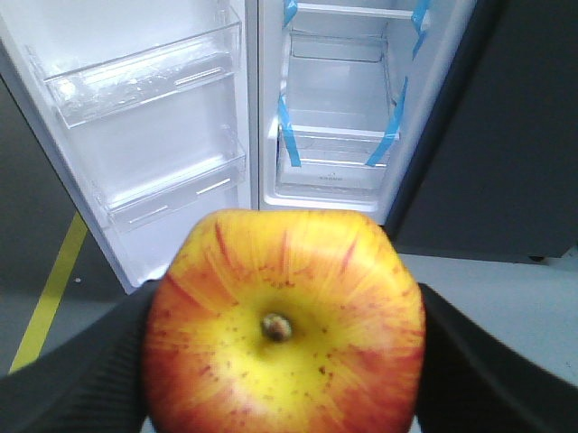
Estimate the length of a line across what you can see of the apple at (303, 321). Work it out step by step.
Physical size ≈ 6.0 cm
Endpoints: (147, 321), (424, 321)
Size in the image = 424 - 147 = 277 px
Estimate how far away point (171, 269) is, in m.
0.099
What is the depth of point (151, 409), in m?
0.092
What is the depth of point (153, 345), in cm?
8.3
